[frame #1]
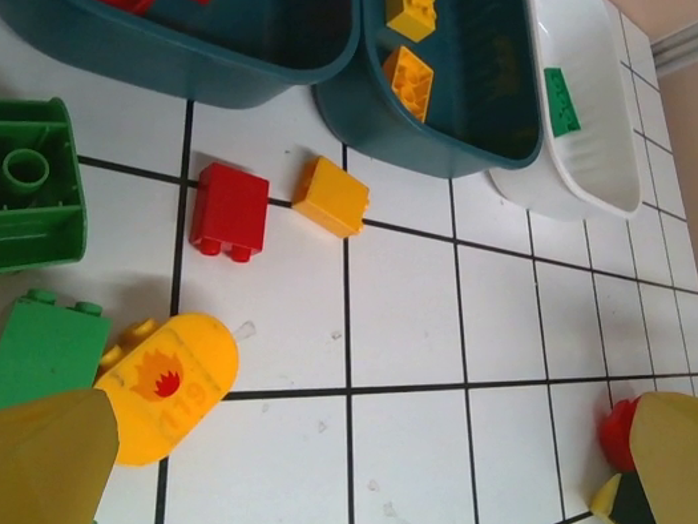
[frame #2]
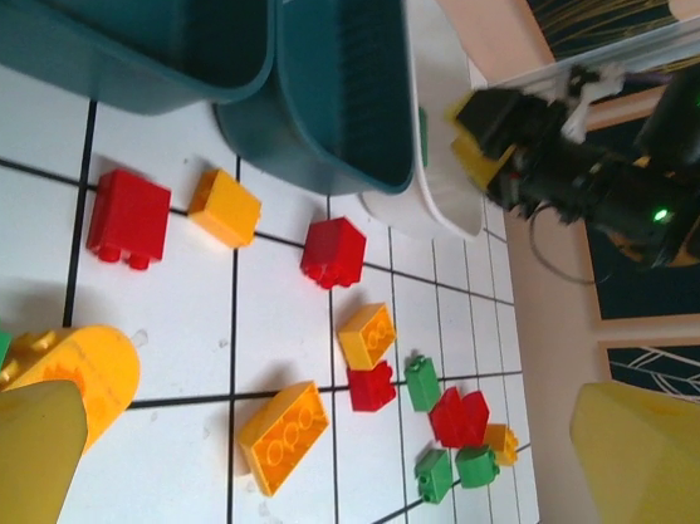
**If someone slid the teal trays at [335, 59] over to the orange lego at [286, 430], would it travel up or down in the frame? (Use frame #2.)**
Down.

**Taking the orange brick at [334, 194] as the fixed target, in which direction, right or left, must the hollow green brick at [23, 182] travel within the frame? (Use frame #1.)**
Right.

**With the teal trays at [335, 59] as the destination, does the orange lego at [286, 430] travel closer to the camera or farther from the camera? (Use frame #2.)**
Farther.

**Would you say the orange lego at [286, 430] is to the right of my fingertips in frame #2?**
No.

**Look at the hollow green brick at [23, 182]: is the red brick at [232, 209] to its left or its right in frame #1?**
Right.

